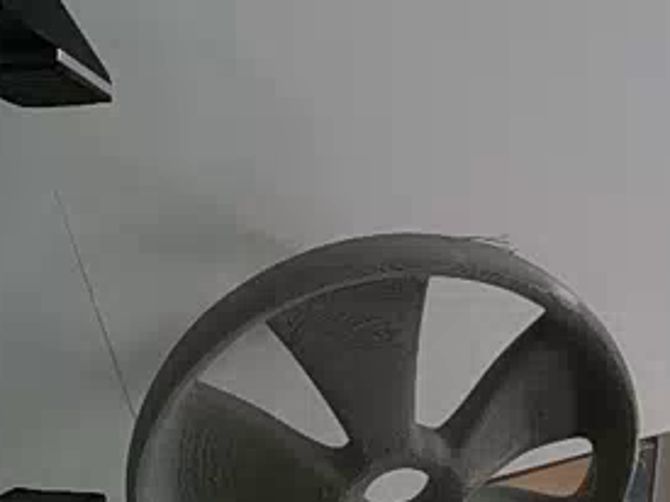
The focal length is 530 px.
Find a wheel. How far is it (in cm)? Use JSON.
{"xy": [220, 459], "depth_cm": 29.4}
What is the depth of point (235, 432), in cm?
29.2
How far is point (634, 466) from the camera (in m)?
0.313
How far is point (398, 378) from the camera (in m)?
0.276
